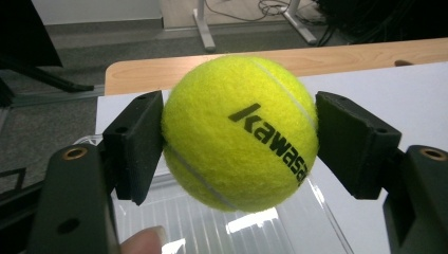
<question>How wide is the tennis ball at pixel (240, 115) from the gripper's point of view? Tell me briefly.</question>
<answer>Approximately 5.4 centimetres.</answer>
